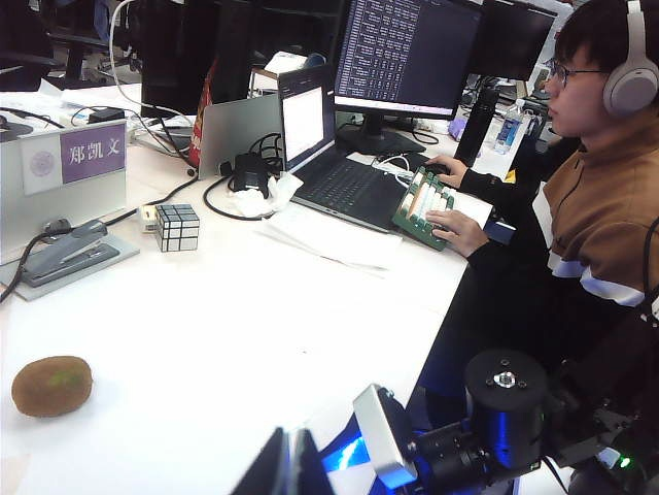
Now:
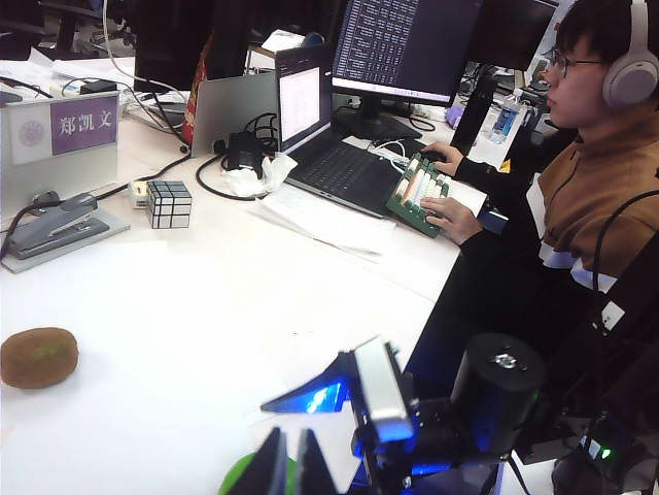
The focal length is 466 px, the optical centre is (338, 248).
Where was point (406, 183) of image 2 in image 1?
[411, 197]
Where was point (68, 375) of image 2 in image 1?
[82, 403]
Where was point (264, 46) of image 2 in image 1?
[266, 69]
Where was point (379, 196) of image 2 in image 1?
[385, 211]
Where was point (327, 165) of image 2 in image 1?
[333, 182]
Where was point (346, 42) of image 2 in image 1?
[347, 61]
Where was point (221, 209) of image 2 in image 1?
[229, 230]
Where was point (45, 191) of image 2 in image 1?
[56, 219]
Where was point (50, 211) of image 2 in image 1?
[62, 239]
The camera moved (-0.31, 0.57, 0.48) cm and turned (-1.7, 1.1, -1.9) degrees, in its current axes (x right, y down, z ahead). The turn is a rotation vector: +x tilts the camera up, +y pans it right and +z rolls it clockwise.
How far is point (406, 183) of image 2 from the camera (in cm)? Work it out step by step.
Same point in image 1: (411, 197)
Lens distortion: small
Without the rotation = (411, 197) rotated by (1.7, -1.1, 1.9) degrees = (404, 185)
Shift in x = 404 - 406 = -2 px, too small to triangulate
Depth ≈ 108.2 cm
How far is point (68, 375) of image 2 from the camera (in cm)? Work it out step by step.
Same point in image 1: (82, 403)
Lens distortion: small
Without the rotation = (82, 403) rotated by (1.7, -1.1, 1.9) degrees = (68, 381)
Shift in y = 381 - 375 = 6 px, too small to triangulate
Depth ≈ 48.8 cm
